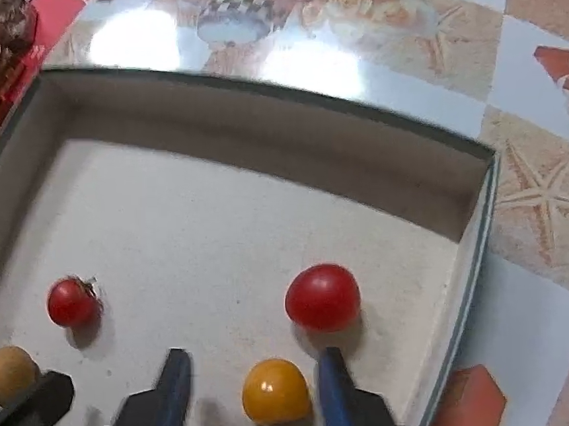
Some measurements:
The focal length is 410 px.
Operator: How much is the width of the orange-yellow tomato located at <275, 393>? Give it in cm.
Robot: 2.1 centimetres.
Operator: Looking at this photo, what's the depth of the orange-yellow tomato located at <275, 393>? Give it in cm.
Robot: 11.9 centimetres.
